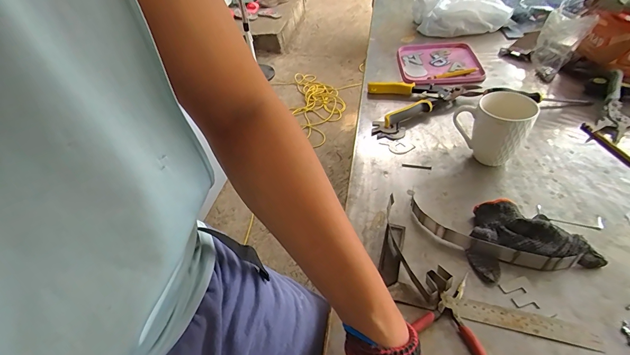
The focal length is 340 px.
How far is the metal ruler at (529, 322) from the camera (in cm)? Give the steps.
Opposite edges: (456, 305), (601, 341)
True span ≈ 17.3 cm
Apparent span = √((601 − 456)² + (341 − 305)²) = 149 px
Distance = focal length × true span / apparent span = 340 × 17.3 / 149 = 39.5 cm
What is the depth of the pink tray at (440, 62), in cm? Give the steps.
Opposite edges: (398, 67), (480, 63)
True span ≈ 20.6 cm
Apparent span = √((480 − 398)² + (67 − 63)²) = 82 px
Distance = focal length × true span / apparent span = 340 × 20.6 / 82 = 85.4 cm
